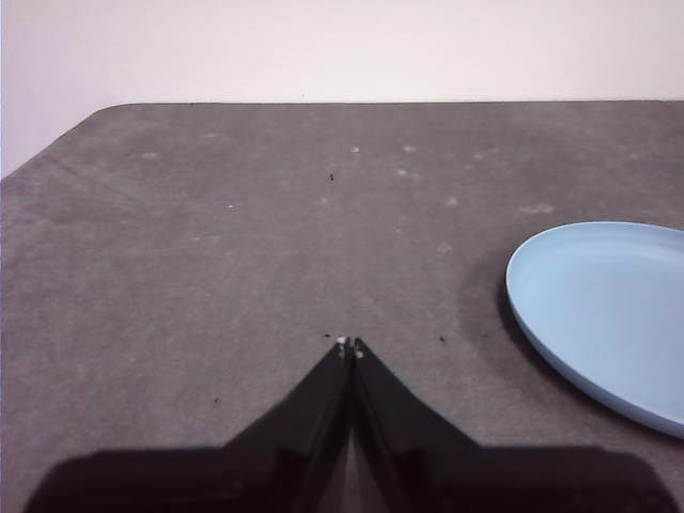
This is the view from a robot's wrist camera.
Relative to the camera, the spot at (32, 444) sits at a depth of 24.3 centimetres.
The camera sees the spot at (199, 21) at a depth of 68.5 centimetres.
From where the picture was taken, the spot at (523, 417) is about 26.0 centimetres away.
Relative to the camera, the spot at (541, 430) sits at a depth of 25.4 centimetres.
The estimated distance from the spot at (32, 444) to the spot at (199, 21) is 61.5 centimetres.
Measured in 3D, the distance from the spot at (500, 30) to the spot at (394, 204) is 40.9 centimetres.
